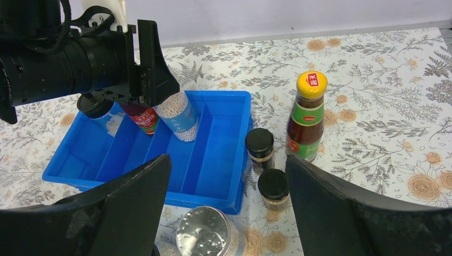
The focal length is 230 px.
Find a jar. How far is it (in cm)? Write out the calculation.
Pixel: (305, 124)
Edge pixels: (291, 111), (323, 118)
Size in pixels = √((323 - 291)² + (118 - 111)²) = 33 px
Physical size ≈ 4.1 cm
Distance = focal length × physical size / size in pixels = 230 × 4.1 / 33 = 28.6 cm
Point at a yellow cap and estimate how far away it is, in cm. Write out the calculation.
Pixel: (311, 81)
Edge pixels: (297, 85), (327, 85)
Size in pixels = 327 - 297 = 30 px
Physical size ≈ 3.2 cm
Distance = focal length × physical size / size in pixels = 230 × 3.2 / 30 = 24.5 cm
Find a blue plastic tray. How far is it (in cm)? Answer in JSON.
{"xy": [95, 157], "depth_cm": 49.7}
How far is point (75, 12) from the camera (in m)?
0.604
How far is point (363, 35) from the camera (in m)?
0.527
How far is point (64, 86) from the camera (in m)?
0.213
